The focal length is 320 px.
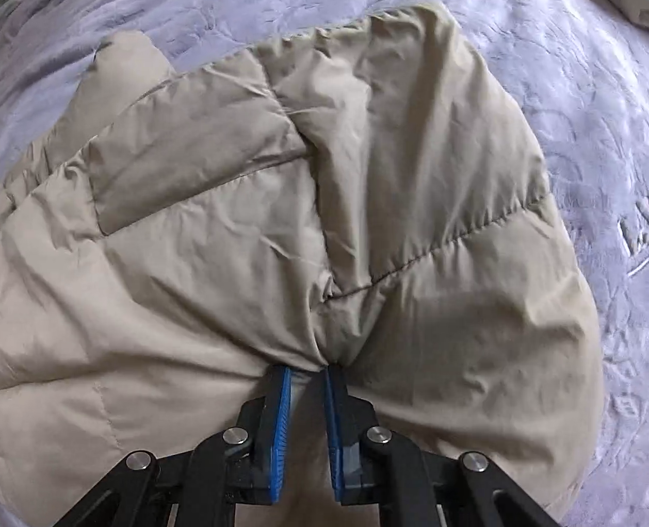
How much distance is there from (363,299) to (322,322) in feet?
0.048

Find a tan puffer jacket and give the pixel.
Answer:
(223, 253)

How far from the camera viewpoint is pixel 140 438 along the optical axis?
8.3 centimetres

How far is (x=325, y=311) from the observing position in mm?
97

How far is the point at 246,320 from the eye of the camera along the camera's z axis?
95 mm

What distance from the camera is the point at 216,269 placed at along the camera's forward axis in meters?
0.095

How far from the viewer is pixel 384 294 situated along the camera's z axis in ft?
0.322

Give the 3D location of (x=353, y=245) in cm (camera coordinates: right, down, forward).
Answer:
(0.9, -0.6, 9.8)

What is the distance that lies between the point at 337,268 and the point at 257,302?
1.07 inches

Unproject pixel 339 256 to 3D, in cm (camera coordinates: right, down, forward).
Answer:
(0.5, -0.2, 9.9)

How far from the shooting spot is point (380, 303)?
98mm

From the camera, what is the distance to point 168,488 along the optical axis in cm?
5.0

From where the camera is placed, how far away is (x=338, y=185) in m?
0.099

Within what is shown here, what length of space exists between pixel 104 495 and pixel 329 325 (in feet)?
0.262
